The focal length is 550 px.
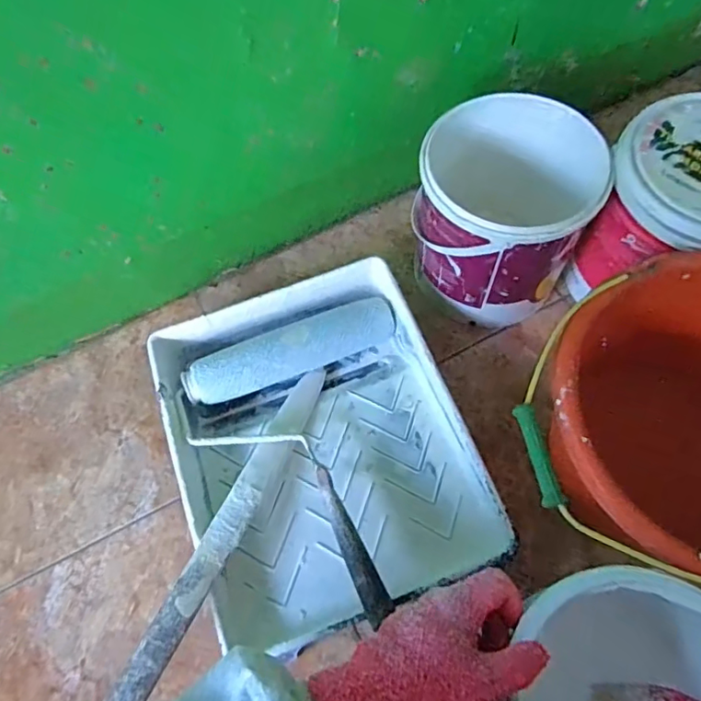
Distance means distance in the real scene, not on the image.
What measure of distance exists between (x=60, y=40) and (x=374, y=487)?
46.9 centimetres

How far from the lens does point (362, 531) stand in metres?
0.54

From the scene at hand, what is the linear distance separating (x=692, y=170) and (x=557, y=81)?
27.9 centimetres

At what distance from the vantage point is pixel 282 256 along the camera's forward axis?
73.5 centimetres

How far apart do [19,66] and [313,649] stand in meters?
0.55

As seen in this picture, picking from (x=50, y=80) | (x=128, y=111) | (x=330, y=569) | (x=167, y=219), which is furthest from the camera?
(x=167, y=219)

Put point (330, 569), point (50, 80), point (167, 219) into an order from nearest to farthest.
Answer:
point (50, 80) < point (330, 569) < point (167, 219)

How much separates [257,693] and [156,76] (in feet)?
1.53

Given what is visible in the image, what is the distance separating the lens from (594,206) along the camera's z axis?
51.4cm

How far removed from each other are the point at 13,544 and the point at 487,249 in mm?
584

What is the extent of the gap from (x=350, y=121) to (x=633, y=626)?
1.837 feet

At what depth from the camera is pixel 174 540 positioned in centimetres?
58.6

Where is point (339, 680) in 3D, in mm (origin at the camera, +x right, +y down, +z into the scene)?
(-6, 201, 337)

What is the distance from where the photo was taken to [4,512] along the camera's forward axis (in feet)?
1.99

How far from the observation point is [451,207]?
0.53 m

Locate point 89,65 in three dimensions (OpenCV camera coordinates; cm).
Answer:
(-20.5, -22.4, 43.3)

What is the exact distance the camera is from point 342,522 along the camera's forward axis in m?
0.50

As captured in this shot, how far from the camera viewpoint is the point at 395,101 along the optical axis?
615mm

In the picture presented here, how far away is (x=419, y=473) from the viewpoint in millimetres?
569

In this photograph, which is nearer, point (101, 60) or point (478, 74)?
point (101, 60)

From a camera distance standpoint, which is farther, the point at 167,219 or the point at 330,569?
the point at 167,219

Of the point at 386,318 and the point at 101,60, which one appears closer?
the point at 101,60

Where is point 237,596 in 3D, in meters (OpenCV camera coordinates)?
(-0.106, 0.232, 0.519)
